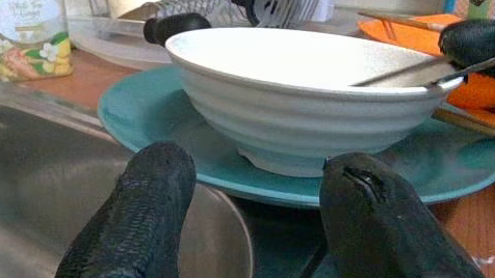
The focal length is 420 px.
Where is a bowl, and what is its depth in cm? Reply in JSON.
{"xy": [272, 88], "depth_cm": 17.2}
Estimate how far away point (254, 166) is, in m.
0.230
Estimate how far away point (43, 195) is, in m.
0.363
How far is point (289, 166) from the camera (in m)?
0.213
